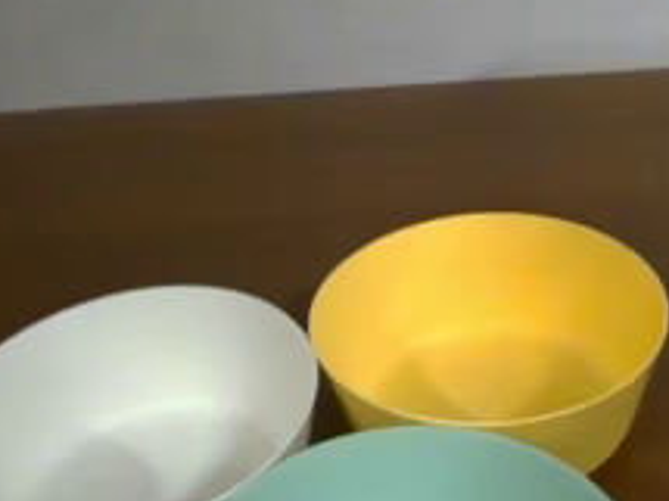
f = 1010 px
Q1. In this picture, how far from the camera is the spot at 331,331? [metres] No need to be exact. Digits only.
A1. 0.35

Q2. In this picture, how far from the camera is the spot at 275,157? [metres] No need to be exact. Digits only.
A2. 0.56

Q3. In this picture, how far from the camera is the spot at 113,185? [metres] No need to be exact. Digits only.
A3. 0.55

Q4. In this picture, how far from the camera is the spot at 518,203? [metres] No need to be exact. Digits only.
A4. 0.48

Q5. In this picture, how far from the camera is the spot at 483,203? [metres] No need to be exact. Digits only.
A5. 0.49

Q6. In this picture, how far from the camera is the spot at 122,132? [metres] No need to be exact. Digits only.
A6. 0.61

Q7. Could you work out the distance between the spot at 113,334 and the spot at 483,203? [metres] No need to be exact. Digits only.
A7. 0.20

